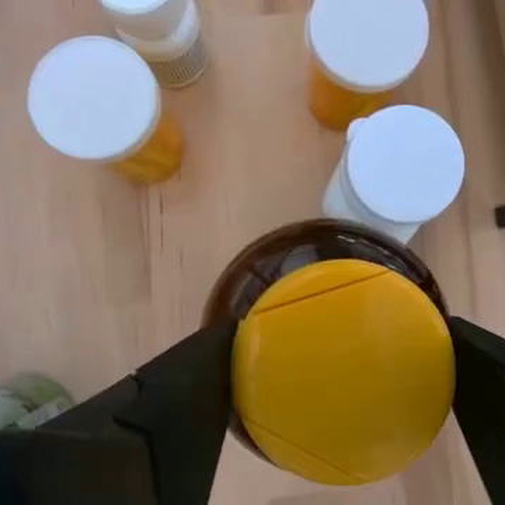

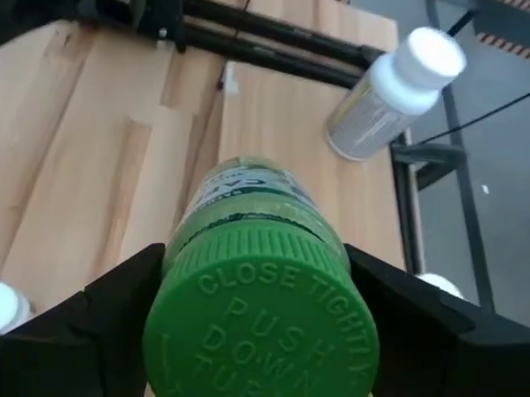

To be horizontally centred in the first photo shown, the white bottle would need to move left.
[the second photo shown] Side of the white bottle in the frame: right.
